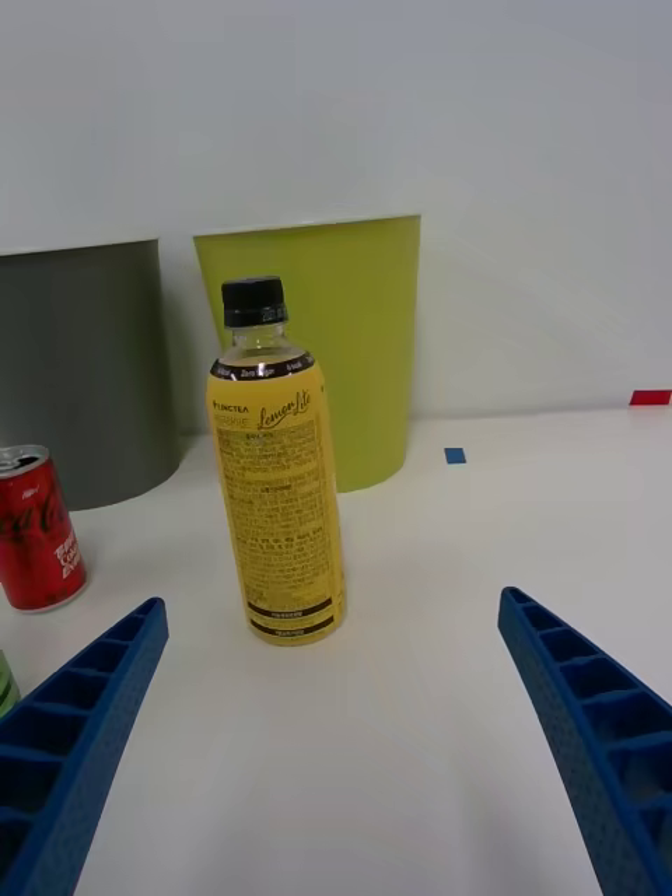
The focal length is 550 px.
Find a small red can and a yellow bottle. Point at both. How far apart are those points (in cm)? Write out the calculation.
Small red can: at (34, 546), depth ≈ 35.4 cm
Yellow bottle: at (277, 483), depth ≈ 28.4 cm
Gap across the image ≈ 17.2 cm
Depth gap = 35.4 - 28.4 = 7.0 cm
Distance = sqrt(gap across the image^2 + depth gap^2) = sqrt(17.2^2 + 7.0^2) = 18.6 cm
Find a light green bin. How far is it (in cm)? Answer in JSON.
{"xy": [343, 338], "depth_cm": 43.9}
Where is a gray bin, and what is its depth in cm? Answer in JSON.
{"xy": [87, 367], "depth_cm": 45.9}
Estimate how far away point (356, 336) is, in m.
0.44
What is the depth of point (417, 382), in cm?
64.0
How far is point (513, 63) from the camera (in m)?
0.50
